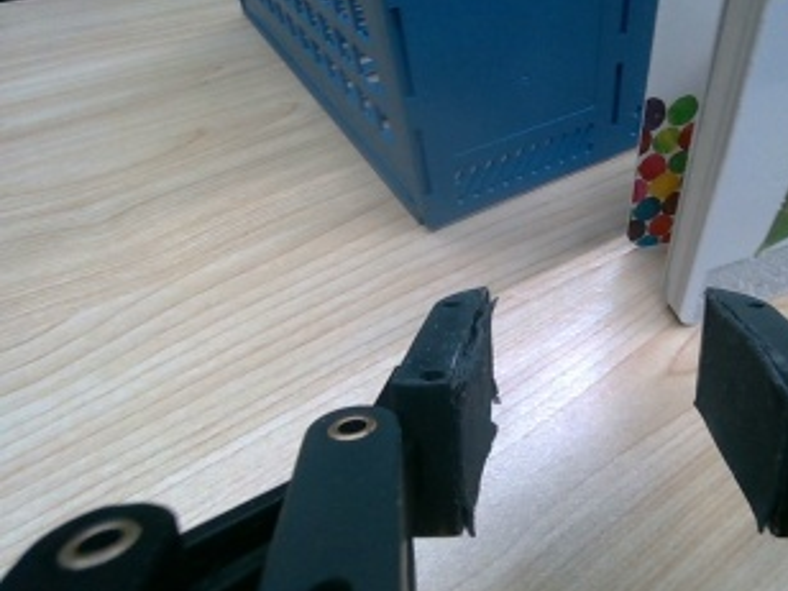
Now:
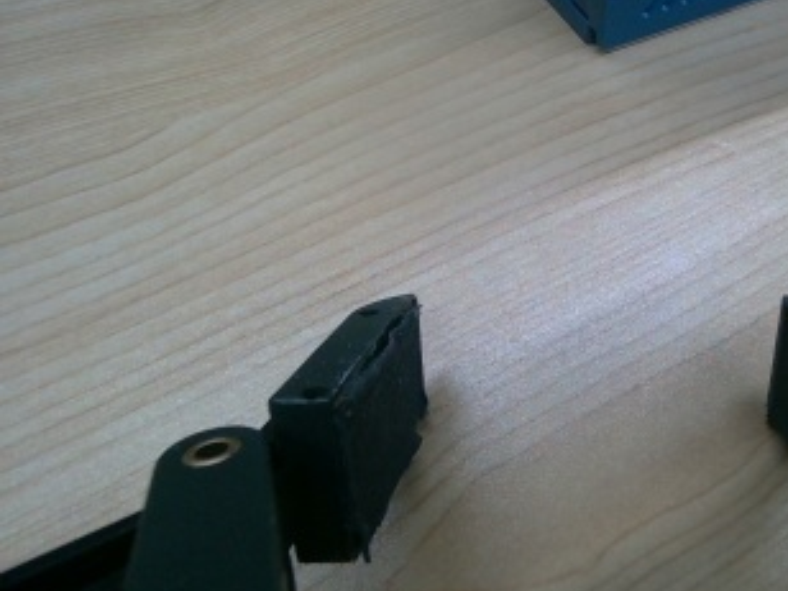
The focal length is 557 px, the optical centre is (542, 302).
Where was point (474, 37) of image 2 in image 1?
[332, 226]
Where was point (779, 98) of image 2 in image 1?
[564, 255]
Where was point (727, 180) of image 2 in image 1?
[519, 322]
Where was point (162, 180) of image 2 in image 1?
[58, 364]
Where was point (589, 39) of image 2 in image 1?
[421, 221]
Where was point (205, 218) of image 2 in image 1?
[93, 393]
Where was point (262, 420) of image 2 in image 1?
hidden
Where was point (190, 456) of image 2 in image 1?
on the gripper
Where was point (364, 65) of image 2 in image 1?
[240, 255]
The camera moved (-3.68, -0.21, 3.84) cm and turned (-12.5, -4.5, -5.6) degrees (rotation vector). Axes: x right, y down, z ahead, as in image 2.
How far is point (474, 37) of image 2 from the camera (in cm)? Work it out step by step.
Same point in image 1: (332, 226)
Lens distortion: small
With the camera's turn undone = (332, 226) rotated by (12.5, 4.5, 5.6) degrees = (385, 81)
Parallax in x = 385 - 474 = -89 px
Pixels from centre = 385 - 542 = -157 px
Depth = (focal length * move right - pixels from centre * move ahead) / parallax = (557 * (-3.68) - (-157) * 3.84) / (-89) = (-2049.76 - (-602.88)) / (-89) = -1446.88 / (-89) = 16.3 cm
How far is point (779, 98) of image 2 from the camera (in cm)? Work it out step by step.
Same point in image 1: (564, 255)
Lens distortion: small
With the camera's turn undone = (564, 255) rotated by (12.5, 4.5, 5.6) degrees = (621, 132)
Parallax in x = 621 - 779 = -158 px
Pixels from centre = 621 - 542 = 79 px
Depth = (focal length * move right - pixels from centre * move ahead) / parallax = (557 * (-3.68) - 79 * 3.84) / (-158) = (-2049.76 - 303.36) / (-158) = -2353.12 / (-158) = 14.9 cm
